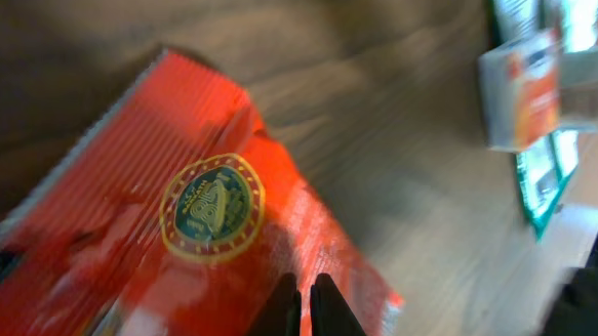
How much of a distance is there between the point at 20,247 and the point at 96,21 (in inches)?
2.47

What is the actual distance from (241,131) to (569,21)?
372 millimetres

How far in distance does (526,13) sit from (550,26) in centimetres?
4.9

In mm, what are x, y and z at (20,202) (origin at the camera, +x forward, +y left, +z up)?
(85, 72, -9)

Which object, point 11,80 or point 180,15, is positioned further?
point 180,15

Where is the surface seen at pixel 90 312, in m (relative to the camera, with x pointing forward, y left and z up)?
(0.079, 0.050, -0.035)

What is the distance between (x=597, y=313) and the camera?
10.6 cm

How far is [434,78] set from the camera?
8.18 inches

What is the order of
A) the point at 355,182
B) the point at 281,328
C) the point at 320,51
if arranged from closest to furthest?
1. the point at 281,328
2. the point at 320,51
3. the point at 355,182

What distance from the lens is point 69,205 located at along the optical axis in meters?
0.08

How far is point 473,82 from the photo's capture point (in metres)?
0.24

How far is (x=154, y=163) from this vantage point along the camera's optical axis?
91 millimetres

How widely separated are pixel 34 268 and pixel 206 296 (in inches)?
1.60

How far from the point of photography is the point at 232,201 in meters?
0.10

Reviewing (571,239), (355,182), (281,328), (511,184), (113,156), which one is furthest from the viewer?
(571,239)

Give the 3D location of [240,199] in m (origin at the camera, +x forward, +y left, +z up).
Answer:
(0.099, 0.017, -0.009)

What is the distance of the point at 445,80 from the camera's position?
0.22 m

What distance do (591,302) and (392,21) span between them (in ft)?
0.49

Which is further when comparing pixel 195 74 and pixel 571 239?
pixel 571 239

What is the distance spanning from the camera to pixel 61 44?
89 mm

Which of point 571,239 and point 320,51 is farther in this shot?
point 571,239

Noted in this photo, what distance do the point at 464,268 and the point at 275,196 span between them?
21.5cm

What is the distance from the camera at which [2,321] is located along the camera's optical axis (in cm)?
7.3
